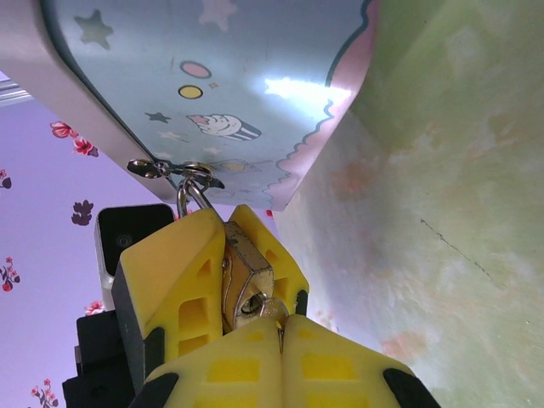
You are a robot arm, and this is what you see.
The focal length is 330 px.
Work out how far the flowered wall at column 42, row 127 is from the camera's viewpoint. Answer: That's 0.734 m.
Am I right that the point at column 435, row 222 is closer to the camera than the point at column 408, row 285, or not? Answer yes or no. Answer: Yes.
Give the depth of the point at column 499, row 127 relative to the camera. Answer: Roughly 0.093 m.
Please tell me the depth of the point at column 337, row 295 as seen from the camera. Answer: It's 0.331 m away.
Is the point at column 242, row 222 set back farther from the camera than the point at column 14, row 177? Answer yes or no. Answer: No.
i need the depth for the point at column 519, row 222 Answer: Approximately 0.095 m.
